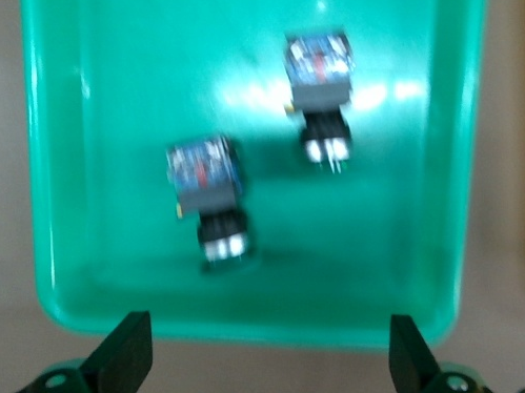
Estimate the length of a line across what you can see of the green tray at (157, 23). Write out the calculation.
True size ≈ 24.9 cm
Edges: (29, 135), (472, 135)
Apparent size = 472 - 29 = 443 px
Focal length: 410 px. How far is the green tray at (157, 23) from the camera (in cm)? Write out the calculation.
Depth = focal length * true size / apparent size = 410 * 24.9 / 443 = 23.0 cm
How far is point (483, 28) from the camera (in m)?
0.22
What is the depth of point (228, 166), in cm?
22.9
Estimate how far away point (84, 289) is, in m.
0.26
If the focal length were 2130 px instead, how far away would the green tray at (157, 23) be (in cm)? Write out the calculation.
Depth = focal length * true size / apparent size = 2130 * 24.9 / 443 = 119.7 cm
